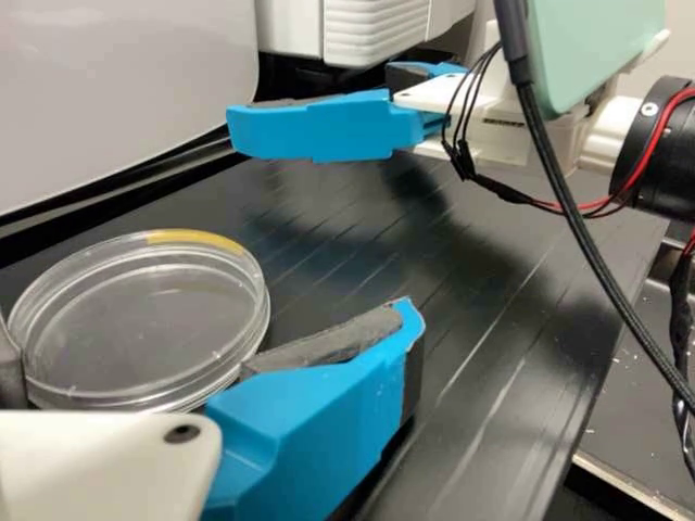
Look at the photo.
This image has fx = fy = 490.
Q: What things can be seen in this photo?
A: There is a clear round dish, blue and white gripper parts, black and red wires, a light green item, white equipment and a black grooved surface.
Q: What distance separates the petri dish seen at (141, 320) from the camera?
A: Somewhere near 22.0 centimeters.
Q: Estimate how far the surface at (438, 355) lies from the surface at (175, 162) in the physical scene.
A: Looks like 25.1 centimeters.
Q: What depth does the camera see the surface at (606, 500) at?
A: 28.3 centimeters, roughly.
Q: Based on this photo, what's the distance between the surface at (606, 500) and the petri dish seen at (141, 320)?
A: About 27.5 centimeters, straight-line.
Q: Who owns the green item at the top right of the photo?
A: The photo can't show who owns it.
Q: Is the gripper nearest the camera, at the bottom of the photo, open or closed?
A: It looks open.
